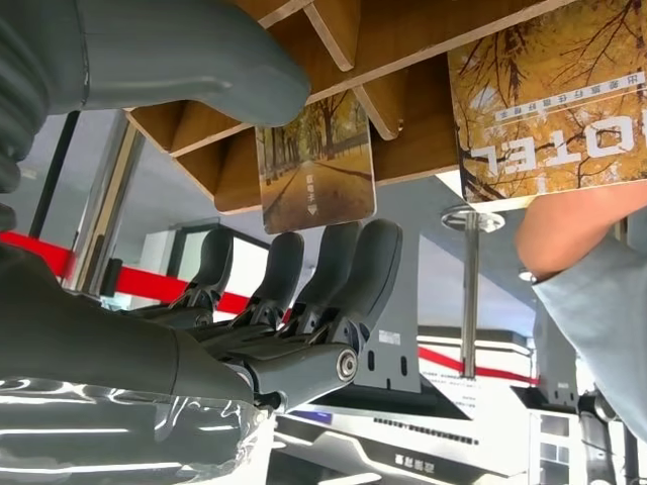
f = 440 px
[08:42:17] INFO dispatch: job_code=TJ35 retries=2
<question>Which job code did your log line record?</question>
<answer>Job code TJ35</answer>
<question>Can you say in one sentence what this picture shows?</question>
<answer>It shows a dark robot hand near a wooden rack and cards printed with autumn trees, with a person's arm reaching in from the right.</answer>
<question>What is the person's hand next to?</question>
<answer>The person's hand is next to a card with the word HOTEL on it.</answer>
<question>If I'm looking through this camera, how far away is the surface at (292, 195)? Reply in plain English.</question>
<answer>In this image, the depth of the surface at (292, 195) is roughly 14.5 centimeters.</answer>
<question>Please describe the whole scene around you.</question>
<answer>Dark grey robot fingers reach in from the left, near a brown wooden rack with compartments at the top. Two cards printed with yellow autumn trees are in view, and a person's arm in a pale sleeve reaches in from the right by one of them. Behind them is a bright indoor space with a red stripe, metal posts and white equipment.</answer>
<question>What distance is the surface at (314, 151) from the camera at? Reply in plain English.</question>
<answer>The distance from the camera to the surface at (314, 151) comes out to 13.9 centimeters.</answer>
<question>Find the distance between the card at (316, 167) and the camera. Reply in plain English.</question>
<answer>The camera depth at the card at (316, 167) is 13.9 centimeters.</answer>
